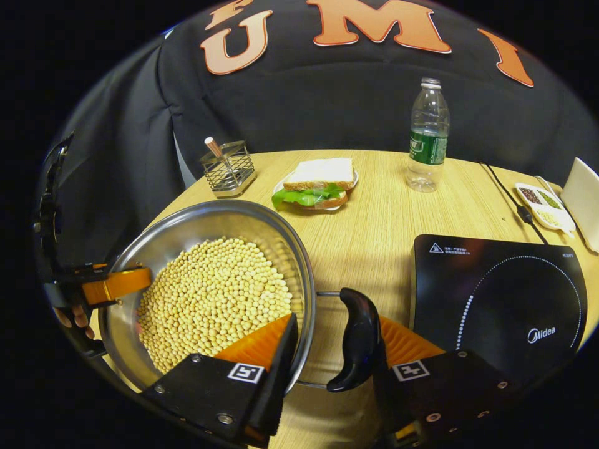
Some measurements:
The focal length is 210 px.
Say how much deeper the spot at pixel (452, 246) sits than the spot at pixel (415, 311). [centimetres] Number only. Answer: 3.2
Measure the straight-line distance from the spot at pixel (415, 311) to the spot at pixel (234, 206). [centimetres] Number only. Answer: 22.0
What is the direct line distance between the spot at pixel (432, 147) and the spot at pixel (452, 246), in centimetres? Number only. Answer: 19.1
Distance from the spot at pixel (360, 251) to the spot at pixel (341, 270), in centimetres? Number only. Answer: 4.0
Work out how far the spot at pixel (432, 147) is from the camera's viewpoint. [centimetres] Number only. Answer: 23.6
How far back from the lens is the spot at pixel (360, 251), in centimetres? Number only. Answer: 24.3
